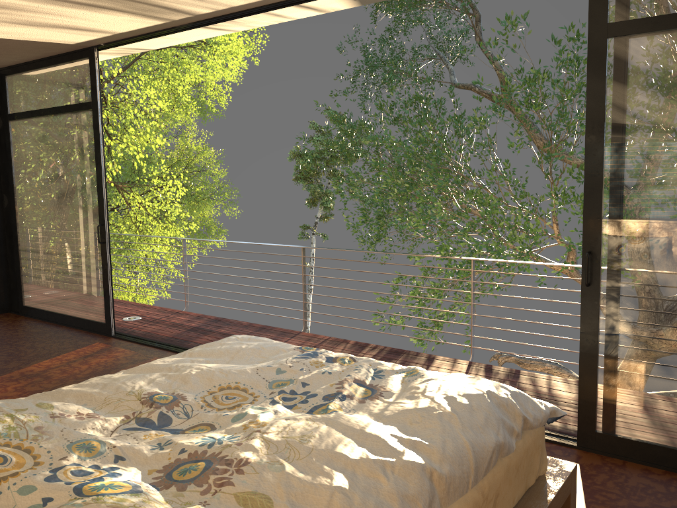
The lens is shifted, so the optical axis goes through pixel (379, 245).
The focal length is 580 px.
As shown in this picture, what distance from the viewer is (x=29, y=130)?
221 inches

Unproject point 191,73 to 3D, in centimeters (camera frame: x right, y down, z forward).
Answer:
(-371, -339, 1154)

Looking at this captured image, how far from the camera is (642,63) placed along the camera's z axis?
260 cm

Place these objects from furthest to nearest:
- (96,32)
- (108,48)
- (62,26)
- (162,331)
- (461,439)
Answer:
(162,331) > (108,48) > (96,32) > (62,26) > (461,439)

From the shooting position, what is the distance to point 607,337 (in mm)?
2801

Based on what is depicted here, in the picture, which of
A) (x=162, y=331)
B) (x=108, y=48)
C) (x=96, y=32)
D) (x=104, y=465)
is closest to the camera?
(x=104, y=465)

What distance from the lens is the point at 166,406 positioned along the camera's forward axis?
1.97 m

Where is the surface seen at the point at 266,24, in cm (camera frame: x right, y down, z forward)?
(-92, -180, 478)

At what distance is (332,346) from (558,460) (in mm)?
2723

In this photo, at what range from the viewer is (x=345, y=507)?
1.37m

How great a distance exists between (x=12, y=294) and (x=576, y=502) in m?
6.04

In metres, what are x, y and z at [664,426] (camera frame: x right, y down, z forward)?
(1.31, 0.84, 2.70)

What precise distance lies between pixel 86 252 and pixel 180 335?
3.80 feet

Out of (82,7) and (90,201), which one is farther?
(90,201)

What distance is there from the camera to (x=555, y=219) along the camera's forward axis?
8806 millimetres

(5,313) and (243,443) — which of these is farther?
(5,313)

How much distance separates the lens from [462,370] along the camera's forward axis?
13.6 feet

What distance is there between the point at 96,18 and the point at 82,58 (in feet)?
5.05

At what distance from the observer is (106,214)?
506cm

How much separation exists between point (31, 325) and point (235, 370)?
4370mm

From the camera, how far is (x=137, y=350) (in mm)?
4747

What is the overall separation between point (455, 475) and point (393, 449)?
0.19 meters
